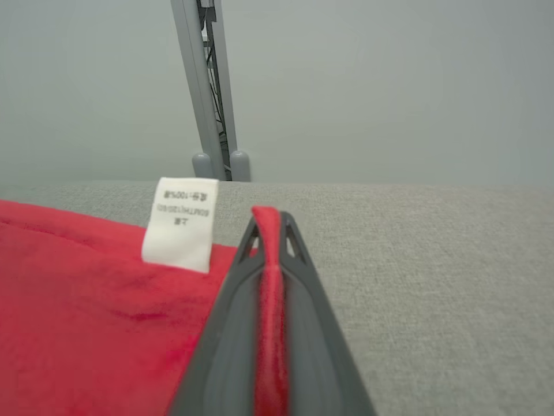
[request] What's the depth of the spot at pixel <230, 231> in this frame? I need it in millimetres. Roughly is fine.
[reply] Approx. 218 millimeters
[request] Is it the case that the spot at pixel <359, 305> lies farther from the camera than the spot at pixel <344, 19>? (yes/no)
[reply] No
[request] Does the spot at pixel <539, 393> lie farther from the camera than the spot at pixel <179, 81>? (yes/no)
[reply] No
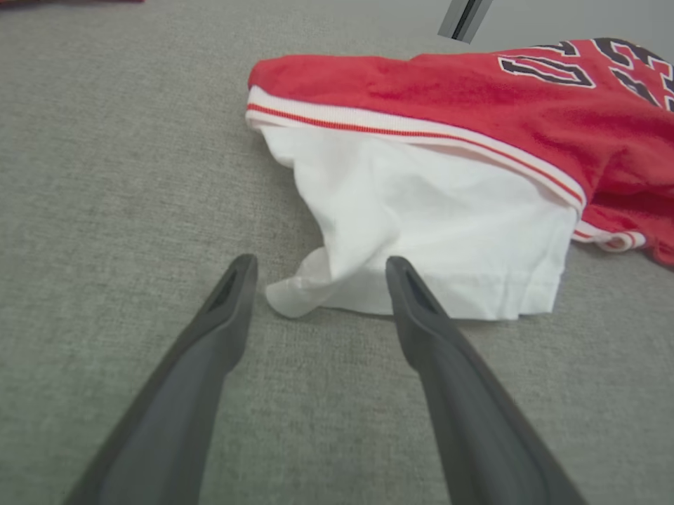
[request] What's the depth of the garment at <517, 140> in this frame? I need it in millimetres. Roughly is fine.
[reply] Approx. 156 millimeters
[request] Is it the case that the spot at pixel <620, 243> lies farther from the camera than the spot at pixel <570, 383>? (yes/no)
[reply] Yes
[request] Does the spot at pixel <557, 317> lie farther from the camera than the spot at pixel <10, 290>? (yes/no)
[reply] Yes
